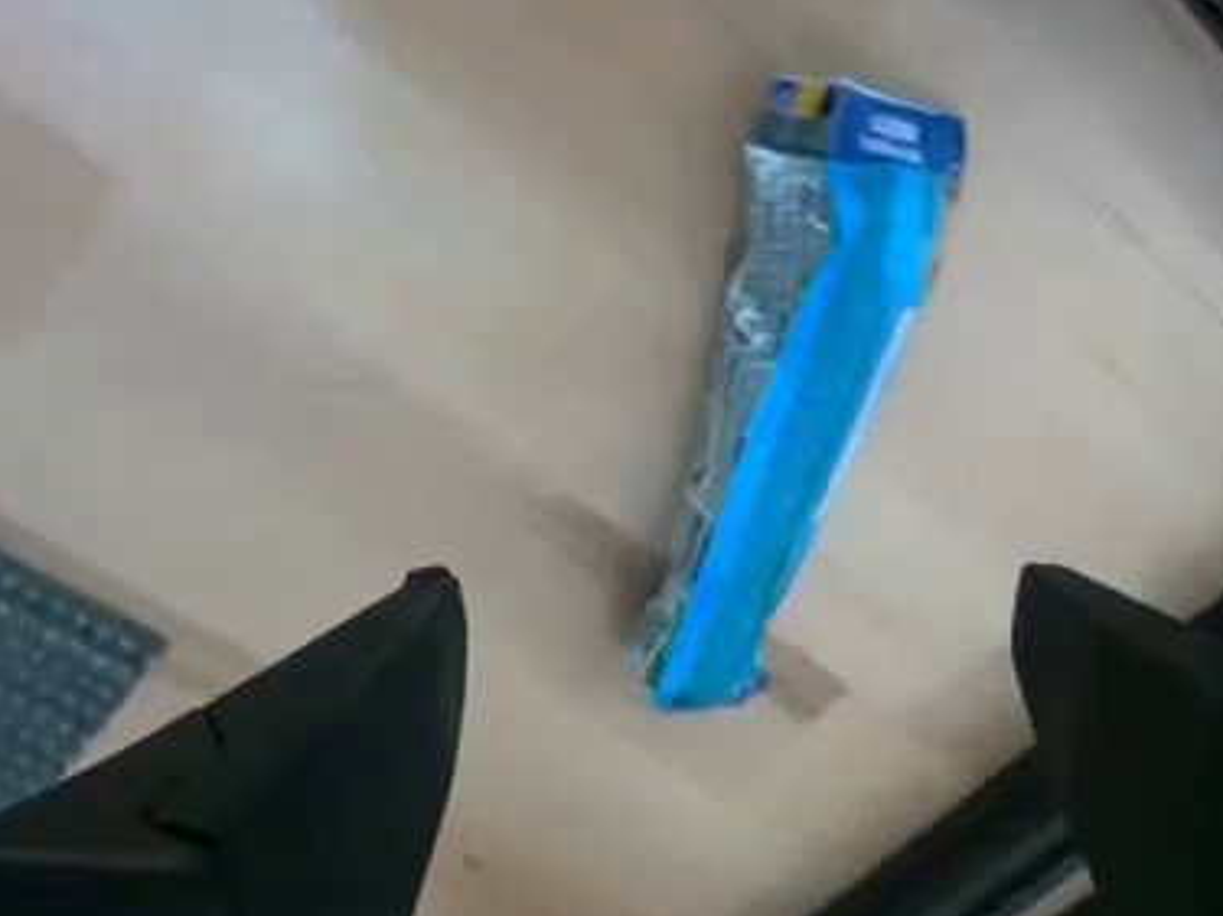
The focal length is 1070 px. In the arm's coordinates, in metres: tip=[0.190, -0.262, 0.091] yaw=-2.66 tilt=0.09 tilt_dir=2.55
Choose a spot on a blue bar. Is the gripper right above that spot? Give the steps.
Blue bar: pixel (810, 383)
Spot straight below the gripper: (701, 321)
Error right in the picture ≈ 0.016 m
Error up in the picture ≈ -0.003 m
Picture right, in the arm's axes = (cos(yaw), sin(yaw)) = (cos(-2.66), sin(-2.66)) = (-0.886, -0.463)
Picture up, in the arm's axes = (-sin(yaw), cos(yaw)) = (0.463, -0.886)
Move = error right × picture right + error up × picture up = 0.016 × (-0.886, -0.463) + (-0.003) × (0.463, -0.886) = (-0.016, -0.005) m
Target = tip + move = (0.190, -0.262) + (-0.016, -0.005) = (0.174, -0.267) m
Length of the move = √((-0.016)² + (-0.005)²) = 0.017 m
Lined up (within 0.02 m)? 0.017 < 0.02, so yes
